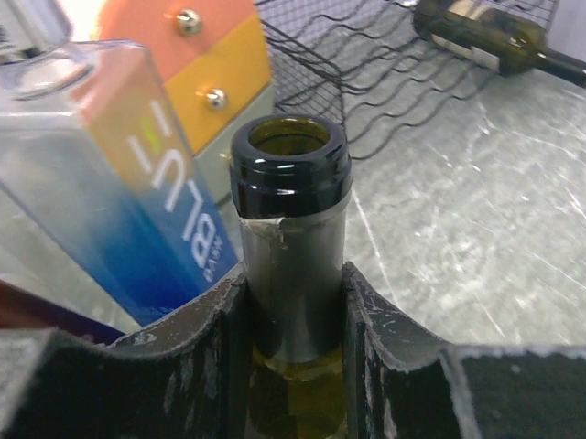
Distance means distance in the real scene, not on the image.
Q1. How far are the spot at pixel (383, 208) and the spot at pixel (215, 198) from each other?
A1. 7.5 inches

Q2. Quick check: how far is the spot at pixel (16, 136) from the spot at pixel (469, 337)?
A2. 13.7 inches

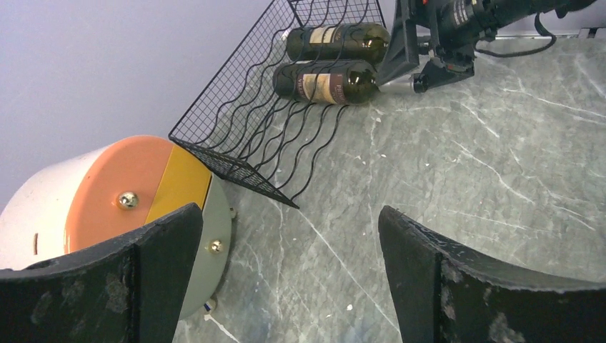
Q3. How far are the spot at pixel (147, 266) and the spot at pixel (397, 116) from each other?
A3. 18.8 inches

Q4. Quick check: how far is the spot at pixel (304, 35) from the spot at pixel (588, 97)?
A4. 18.1 inches

